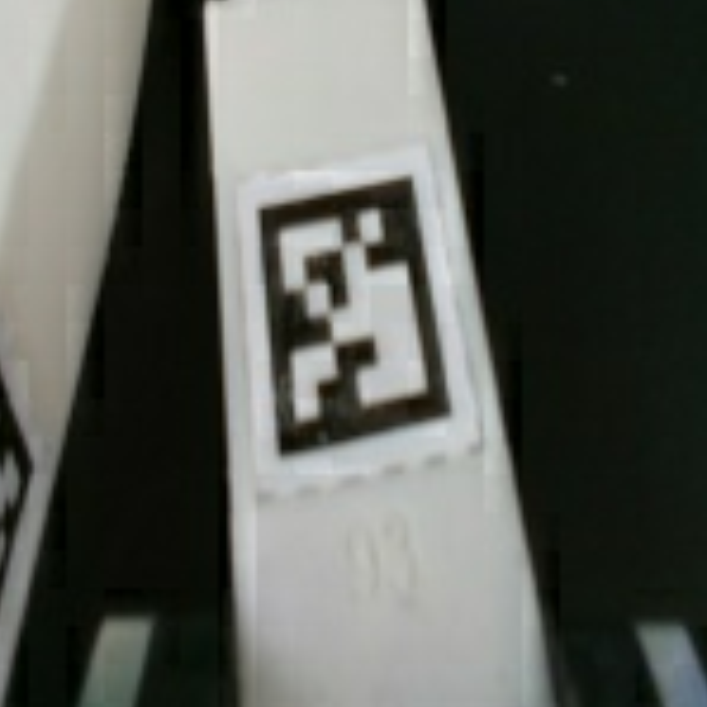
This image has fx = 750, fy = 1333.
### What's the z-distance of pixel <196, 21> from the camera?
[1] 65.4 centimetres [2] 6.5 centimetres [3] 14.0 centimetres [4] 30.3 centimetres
3

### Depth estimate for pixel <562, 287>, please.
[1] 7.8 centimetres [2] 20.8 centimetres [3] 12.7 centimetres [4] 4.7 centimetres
3

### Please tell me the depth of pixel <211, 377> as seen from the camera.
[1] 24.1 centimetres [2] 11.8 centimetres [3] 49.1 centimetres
2

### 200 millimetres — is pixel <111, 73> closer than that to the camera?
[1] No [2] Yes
2

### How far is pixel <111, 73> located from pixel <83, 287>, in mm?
20 millimetres.

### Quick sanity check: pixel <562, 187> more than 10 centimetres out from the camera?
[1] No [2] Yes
2

